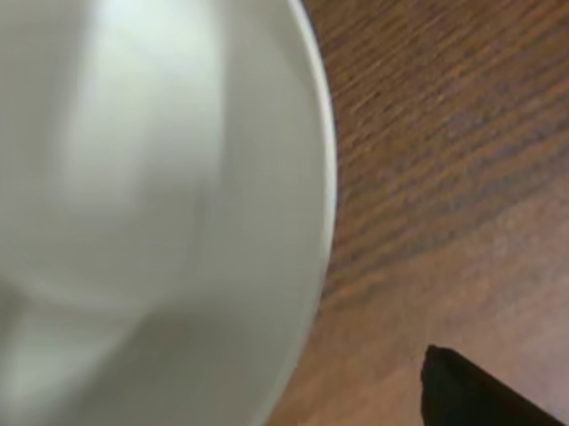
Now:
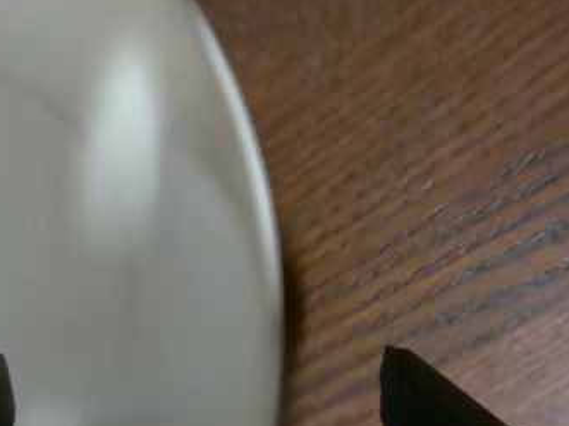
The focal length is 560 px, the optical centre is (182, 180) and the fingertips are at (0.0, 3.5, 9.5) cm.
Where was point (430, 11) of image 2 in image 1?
out of view
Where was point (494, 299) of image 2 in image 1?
[492, 187]
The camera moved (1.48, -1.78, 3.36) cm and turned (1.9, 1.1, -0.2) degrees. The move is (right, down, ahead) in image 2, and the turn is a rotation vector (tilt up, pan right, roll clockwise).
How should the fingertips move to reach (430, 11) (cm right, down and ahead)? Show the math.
Match in image 1: out of view, so can't triangulate
Estimated depth ≈ 12.2 cm
Right of the camera = (x - centre x) × depth / focal length = (430 - 182) × 12.2 / 560 = 5.4 cm
Down from the camera = (y - centre y) × depth / focal length = (11 - 180) × 12.2 / 560 = -3.7 cm
From the fingertips = (right, down, depth) - fingertips = (5.4, -3.7, 12.2) - (0.0, 3.5, 9.5) = (5.4, -7.2, 2.7) cm
If I closed now, would that point be between the fingertips? no
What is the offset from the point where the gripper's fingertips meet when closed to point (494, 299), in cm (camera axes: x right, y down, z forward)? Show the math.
Match in image 1: (492, 187)
Lens distortion: small
Without the rotation = (492, 187) rotated by (-1.9, -1.1, 0.2) degrees = (478, 206)
Parallax in y = 206 - 299 = -93 px
Pixels from centre = 206 - 180 = 26 px
Depth = (focal length × move down - pixels from centre × move ahead) / parallax = (560 × (-1.78) - 26 × 3.36) / (-93) = (-996.8 - 87.36) / (-93) = -1084.16 / (-93) = 11.7 cm
Right of the camera = (x - centre x) × depth / focal length = (494 - 182) × 11.7 / 560 = 6.5 cm
Down from the camera = (y - centre y) × depth / focal length = (299 - 180) × 11.7 / 560 = 2.5 cm
From the fingertips = (right, down, depth) - fingertips = (6.5, 2.5, 11.7) - (0.0, 3.5, 9.5) = (6.5, -1.0, 2.2) cm
If I closed now, would that point be between the fingertips? no
